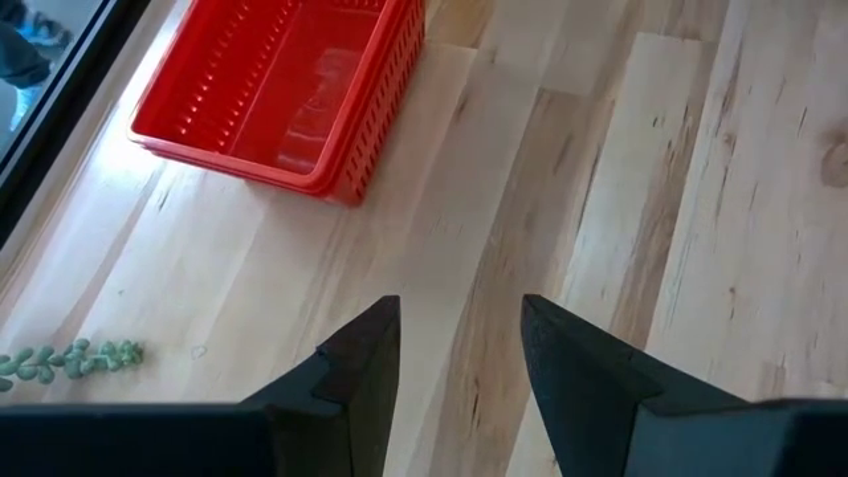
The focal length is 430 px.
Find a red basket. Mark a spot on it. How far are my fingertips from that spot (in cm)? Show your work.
Where the fingertips would meet: pixel (466, 317), depth ~ 11.0 cm
Red basket: pixel (286, 92), depth ~ 27.3 cm
Forward = object depth - fingertip depth = 27.3 - 11.0 = 16.3 cm
Right of the fingertips ~ -10.0 cm
Down from the fingertips ~ -11.5 cm
Distance = sqrt(forward**2 + right**2 + down**2) = sqrt(16.3**2 + (-10.0)**2 + (-11.5)**2) = 22.3 cm
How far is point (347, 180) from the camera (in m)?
0.216
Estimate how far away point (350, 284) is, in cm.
24.2
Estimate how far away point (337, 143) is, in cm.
18.6
